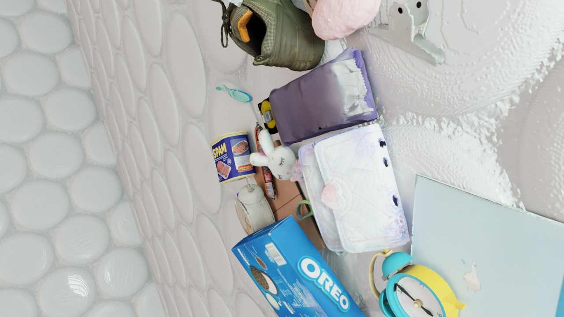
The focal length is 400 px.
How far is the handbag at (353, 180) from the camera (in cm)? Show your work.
Endpoints: (337, 133), (367, 252)
True size ~ 16.4 cm
Apparent size = sqrt((367 - 337)**2 + (252 - 133)**2) = 123 px
Depth = focal length * true size / apparent size = 400 * 16.4 / 123 = 53.3 cm
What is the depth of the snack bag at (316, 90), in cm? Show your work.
Endpoints: (271, 110), (369, 81)
True size ~ 14.5 cm
Apparent size = sqrt((369 - 271)**2 + (110 - 81)**2) = 102 px
Depth = focal length * true size / apparent size = 400 * 14.5 / 102 = 56.9 cm
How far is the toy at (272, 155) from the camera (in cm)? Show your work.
Endpoints: (250, 153), (299, 180)
True size ~ 9.5 cm
Apparent size = sqrt((299 - 250)**2 + (180 - 153)**2) = 56 px
Depth = focal length * true size / apparent size = 400 * 9.5 / 56 = 67.9 cm
